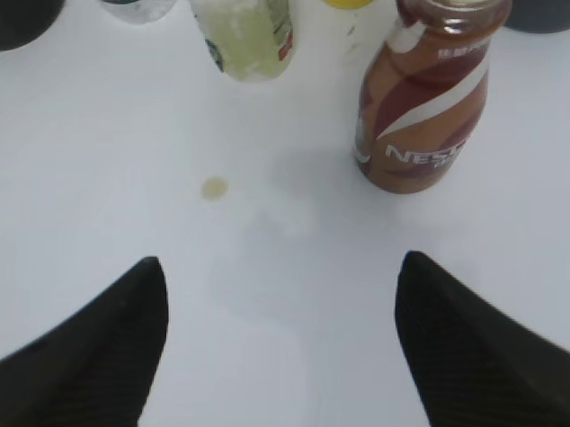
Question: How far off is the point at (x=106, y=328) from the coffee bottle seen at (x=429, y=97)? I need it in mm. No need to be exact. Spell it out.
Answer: One hundred forty-one millimetres.

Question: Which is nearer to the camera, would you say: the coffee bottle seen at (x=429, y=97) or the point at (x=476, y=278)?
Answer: The coffee bottle seen at (x=429, y=97).

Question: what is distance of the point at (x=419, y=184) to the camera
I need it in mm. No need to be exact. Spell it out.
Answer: Two hundred forty-three millimetres.

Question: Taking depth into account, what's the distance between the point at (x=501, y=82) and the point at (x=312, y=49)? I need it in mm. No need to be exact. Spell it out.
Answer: One hundred twenty millimetres.

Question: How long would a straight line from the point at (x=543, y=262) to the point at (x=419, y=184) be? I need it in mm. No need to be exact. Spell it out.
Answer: Seventy-eight millimetres.

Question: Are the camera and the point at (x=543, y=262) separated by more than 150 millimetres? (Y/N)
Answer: Y.

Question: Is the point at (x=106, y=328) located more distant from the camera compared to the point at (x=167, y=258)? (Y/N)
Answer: N.

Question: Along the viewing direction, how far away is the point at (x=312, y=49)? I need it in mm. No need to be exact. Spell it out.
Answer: Two hundred ninety-two millimetres.

